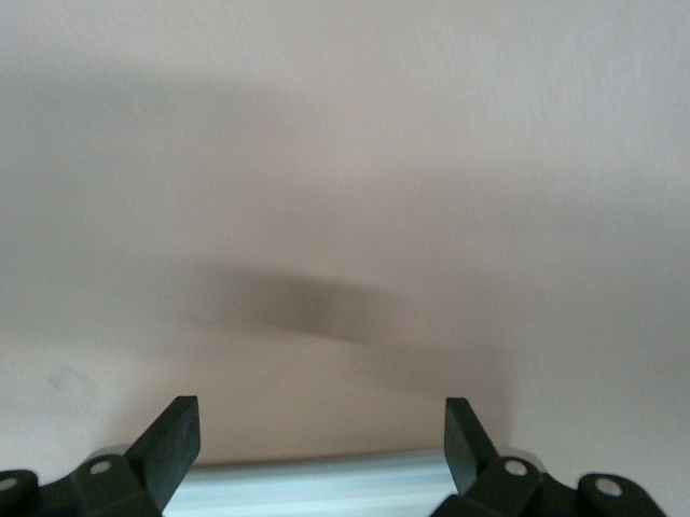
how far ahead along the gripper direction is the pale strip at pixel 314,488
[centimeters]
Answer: 8.0 centimeters from the fingertips.
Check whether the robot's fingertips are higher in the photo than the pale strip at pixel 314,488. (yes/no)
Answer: Yes.
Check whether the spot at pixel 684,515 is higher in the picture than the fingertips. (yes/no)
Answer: No.
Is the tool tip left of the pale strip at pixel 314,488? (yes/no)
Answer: No
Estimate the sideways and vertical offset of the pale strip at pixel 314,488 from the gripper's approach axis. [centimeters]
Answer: Shift 1.0 centimeters to the left and 8.1 centimeters down.
